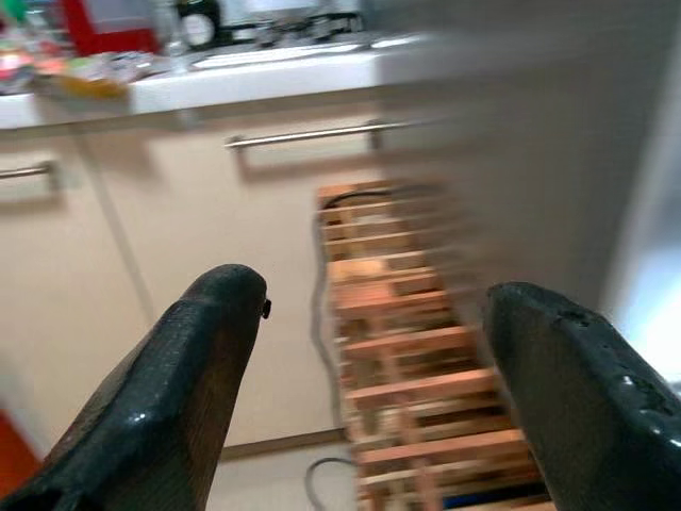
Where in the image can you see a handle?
(303,134)
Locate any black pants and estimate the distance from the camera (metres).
I can't tell, because I don't see any black pants.
